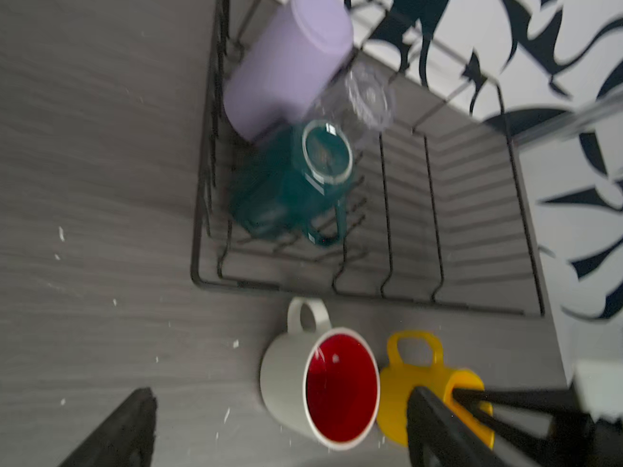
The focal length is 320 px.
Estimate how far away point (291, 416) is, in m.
0.268
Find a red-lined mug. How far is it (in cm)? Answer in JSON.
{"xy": [319, 367], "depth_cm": 33.5}
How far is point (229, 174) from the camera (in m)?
0.352
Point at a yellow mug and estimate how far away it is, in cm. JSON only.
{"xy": [401, 377], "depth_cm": 35.3}
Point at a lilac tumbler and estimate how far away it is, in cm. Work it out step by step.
Location: (296, 55)
Endpoints: (256, 42), (322, 89)
Apparent span = √((322 - 256)² + (89 - 42)²) = 81 px
True span ≈ 6.9 cm
Depth = focal length · true span / apparent span = 320 · 6.9 / 81 = 27.3 cm
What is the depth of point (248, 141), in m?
0.349
